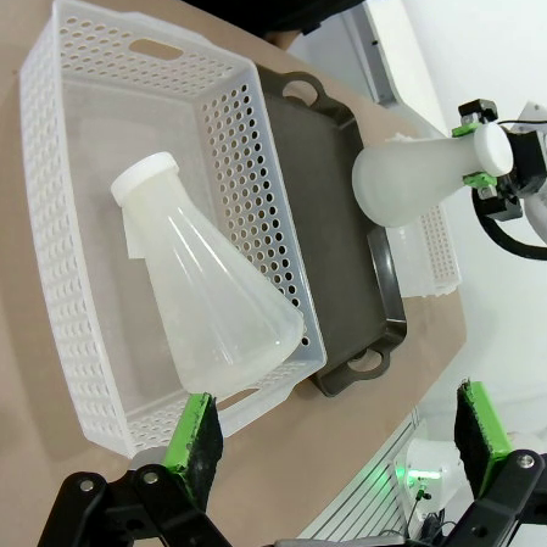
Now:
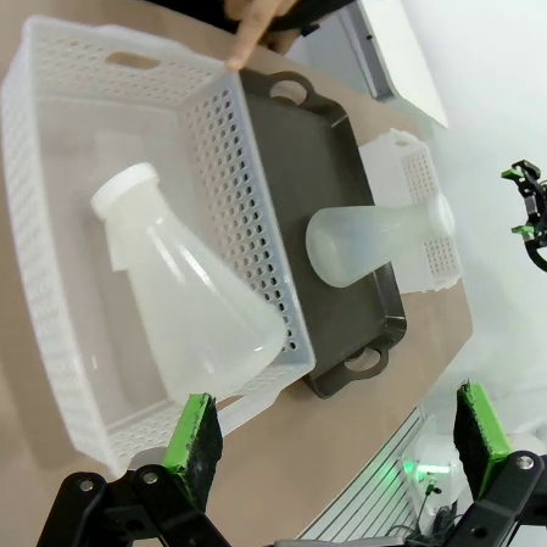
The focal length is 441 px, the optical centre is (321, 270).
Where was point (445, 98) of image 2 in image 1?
[445, 106]
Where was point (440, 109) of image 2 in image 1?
[440, 116]
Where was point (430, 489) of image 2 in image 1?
[420, 494]
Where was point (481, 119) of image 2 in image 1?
hidden
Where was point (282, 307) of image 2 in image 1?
[295, 303]
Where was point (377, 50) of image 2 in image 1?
[382, 56]
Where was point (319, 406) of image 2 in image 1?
[325, 404]
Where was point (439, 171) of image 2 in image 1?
hidden
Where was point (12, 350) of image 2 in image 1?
[24, 335]
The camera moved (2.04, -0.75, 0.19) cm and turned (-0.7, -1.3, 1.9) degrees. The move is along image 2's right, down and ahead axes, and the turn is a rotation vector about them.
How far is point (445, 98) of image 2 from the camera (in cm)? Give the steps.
Same point in image 1: (445, 106)
Lens distortion: too large to triangulate
Depth ~ 168.7 cm
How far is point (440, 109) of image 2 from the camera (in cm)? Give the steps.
Same point in image 1: (440, 116)
Lens distortion: too large to triangulate
Depth ~ 153.7 cm
